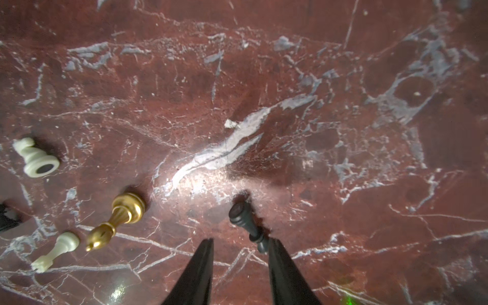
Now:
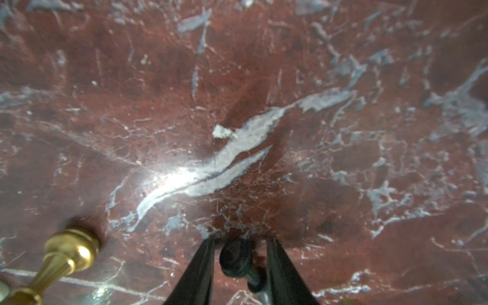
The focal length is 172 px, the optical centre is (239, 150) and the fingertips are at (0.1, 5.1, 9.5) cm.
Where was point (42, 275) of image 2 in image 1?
[114, 218]
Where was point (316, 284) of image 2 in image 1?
[303, 244]
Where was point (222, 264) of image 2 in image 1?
[230, 217]
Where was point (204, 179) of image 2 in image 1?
[219, 156]
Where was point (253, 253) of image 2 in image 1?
[254, 215]
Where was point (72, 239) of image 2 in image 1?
[130, 198]
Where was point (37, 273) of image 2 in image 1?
[111, 217]
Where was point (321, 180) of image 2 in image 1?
[299, 157]
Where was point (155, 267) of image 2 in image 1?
[182, 225]
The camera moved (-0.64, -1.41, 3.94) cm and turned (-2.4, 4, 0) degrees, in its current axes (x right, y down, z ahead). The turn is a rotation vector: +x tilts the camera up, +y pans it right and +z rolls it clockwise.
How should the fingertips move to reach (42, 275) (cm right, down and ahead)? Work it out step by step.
Match in image 1: (114, 218)
Lens distortion: small
With the camera's turn undone = (114, 218) rotated by (2.4, -4, 0) degrees = (97, 213)
Disparity in y = 213 - 275 = -62 px
Pixels from centre = 213 - 150 = 63 px
Depth = (focal length · move down - pixels from centre · move ahead) / disparity = (172 · (-1.41) - 63 · 3.94) / (-62) = (-242.52 - 248.22) / (-62) = -490.74 / (-62) = 7.9 cm
Right of the camera ≈ -9.1 cm
Down from the camera ≈ 5.4 cm
Offset = (right, down, depth) - fingertips = (-9.1, 5.4, 7.9) - (0.1, 5.1, 9.5) = (-9.2, 0.3, -1.6) cm
Would the fingertips close on that exact spot? no
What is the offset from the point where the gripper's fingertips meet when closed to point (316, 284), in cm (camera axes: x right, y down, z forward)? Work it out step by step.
Match in image 1: (303, 244)
Lens distortion: small
With the camera's turn undone = (303, 244) rotated by (2.4, -4, 0) degrees = (288, 233)
Disparity in y = 233 - 284 = -51 px
Pixels from centre = 233 - 150 = 83 px
Depth = (focal length · move down - pixels from centre · move ahead) / disparity = (172 · (-1.41) - 83 · 3.94) / (-51) = (-242.52 - 327.02) / (-51) = -569.54 / (-51) = 11.2 cm
Right of the camera ≈ 5.1 cm
Down from the camera ≈ 8.2 cm
Offset = (right, down, depth) - fingertips = (5.1, 8.2, 11.2) - (0.1, 5.1, 9.5) = (5.0, 3.1, 1.7) cm
Would the fingertips close on that exact spot? no
